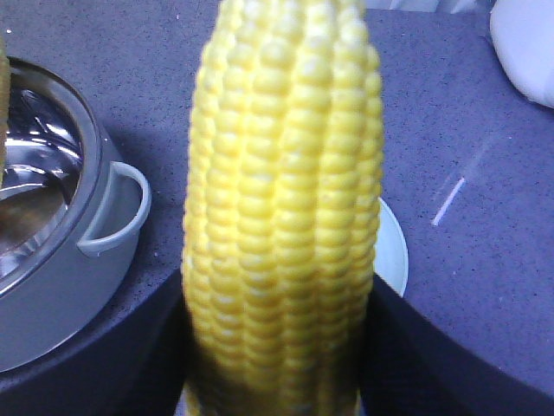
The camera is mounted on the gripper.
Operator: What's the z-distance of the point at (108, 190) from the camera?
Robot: 32.6 cm
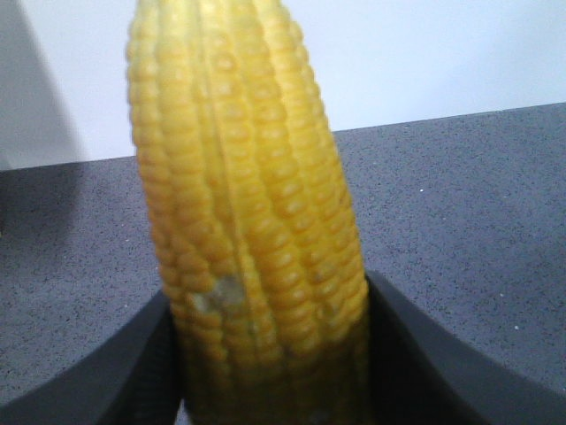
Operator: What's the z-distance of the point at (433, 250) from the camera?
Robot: 48.1 cm
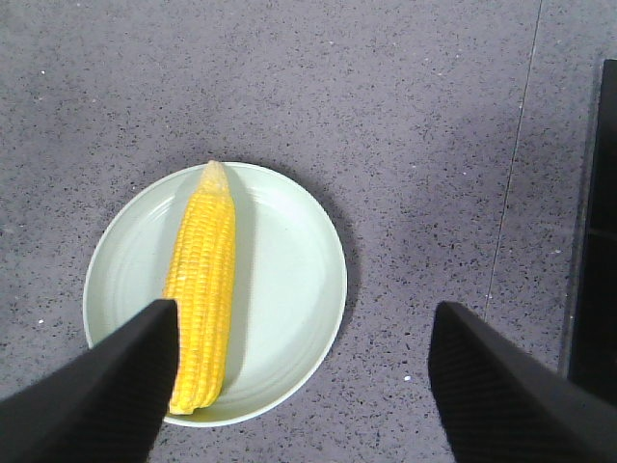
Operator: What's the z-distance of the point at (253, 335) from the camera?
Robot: 35.3 cm
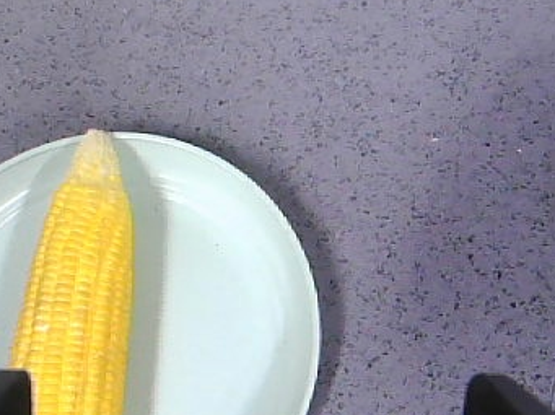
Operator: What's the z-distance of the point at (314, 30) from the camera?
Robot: 43.6 cm
